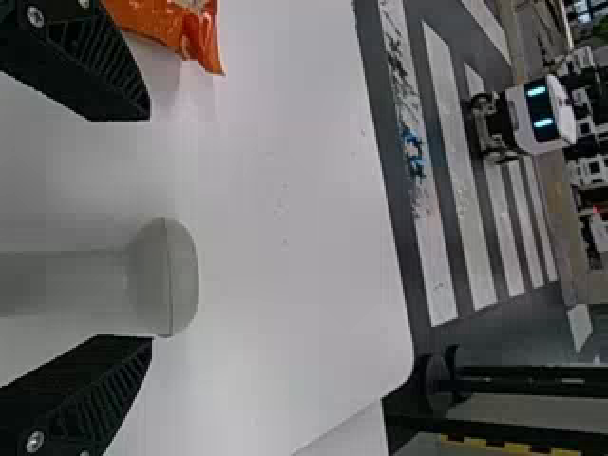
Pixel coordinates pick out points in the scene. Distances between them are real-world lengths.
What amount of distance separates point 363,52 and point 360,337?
2.185 meters

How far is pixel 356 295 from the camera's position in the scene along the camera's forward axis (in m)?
0.462

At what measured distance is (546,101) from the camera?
331.8 cm

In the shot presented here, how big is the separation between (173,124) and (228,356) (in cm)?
18.4

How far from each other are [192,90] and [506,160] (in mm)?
4220

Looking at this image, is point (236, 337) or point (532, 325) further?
point (532, 325)

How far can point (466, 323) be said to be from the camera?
271.8 centimetres

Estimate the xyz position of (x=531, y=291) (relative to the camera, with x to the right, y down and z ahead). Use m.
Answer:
(2.337, 0.656, 4.237)

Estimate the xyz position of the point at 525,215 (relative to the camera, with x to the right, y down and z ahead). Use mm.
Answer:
(2515, -142, 4679)

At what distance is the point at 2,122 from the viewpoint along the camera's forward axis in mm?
229

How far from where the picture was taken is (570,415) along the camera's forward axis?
1.992 m

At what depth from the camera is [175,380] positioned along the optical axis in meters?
0.279

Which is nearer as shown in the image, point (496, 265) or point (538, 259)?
point (496, 265)

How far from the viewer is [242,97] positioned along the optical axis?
38.4cm

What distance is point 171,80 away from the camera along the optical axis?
325 millimetres

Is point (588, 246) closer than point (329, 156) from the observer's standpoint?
No

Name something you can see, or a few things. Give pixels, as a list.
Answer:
- scanner [164, 276]

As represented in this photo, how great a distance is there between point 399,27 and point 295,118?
274.8 centimetres
